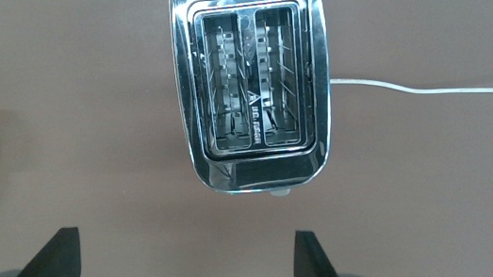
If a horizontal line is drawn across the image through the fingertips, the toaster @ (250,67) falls above it.
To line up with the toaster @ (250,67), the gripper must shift right.
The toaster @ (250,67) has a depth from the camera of 0.37 meters.
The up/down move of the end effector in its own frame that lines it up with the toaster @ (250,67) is 0.07 meters up.
